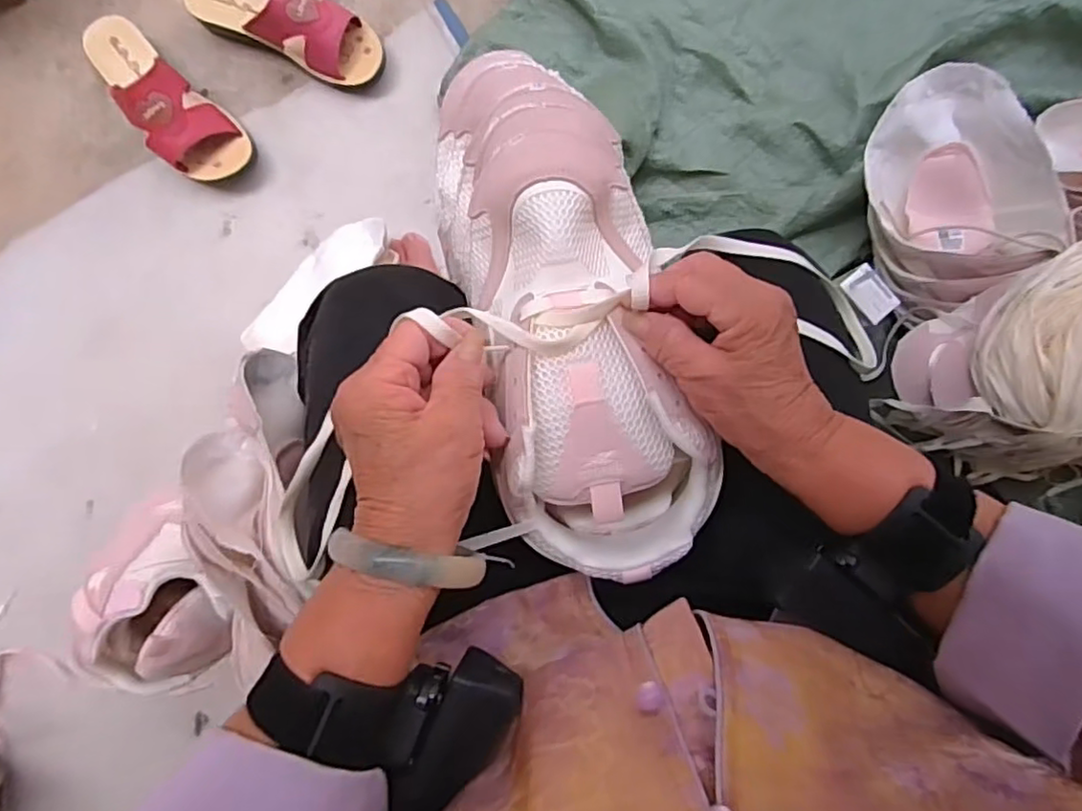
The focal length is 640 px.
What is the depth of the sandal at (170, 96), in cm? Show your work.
Endpoints: (84, 31), (238, 175)
True size ≈ 23.9 cm
Size in the image = √((238 - 84)² + (175 - 31)²) = 211 px
Distance from the camera = focal length × true size / size in the image = 640 × 23.9 / 211 = 72.5 cm
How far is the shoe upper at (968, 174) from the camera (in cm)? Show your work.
Endpoints: (905, 84), (1008, 277)
True size ≈ 23.7 cm
Size in the image = √((1008 - 905)² + (277 - 84)²) = 219 px
Distance from the camera = focal length × true size / size in the image = 640 × 23.7 / 219 = 69.3 cm
